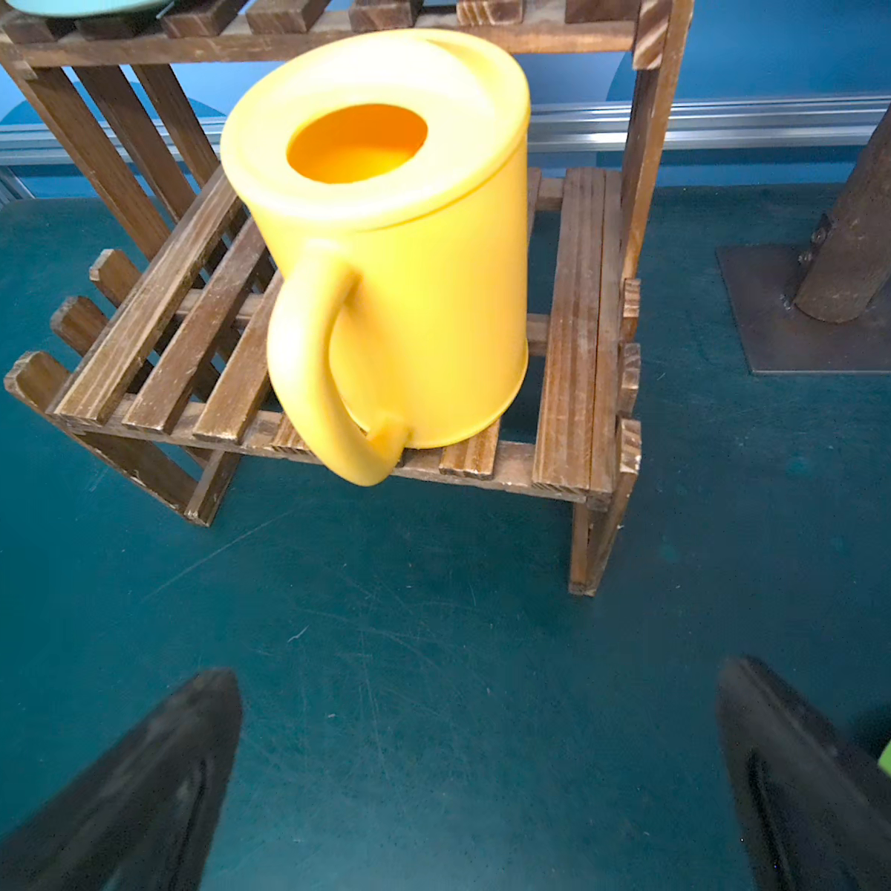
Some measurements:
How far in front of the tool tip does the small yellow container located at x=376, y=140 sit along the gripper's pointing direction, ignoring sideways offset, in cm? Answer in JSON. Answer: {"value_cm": 12}
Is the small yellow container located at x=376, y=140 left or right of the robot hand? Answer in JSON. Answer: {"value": "left"}
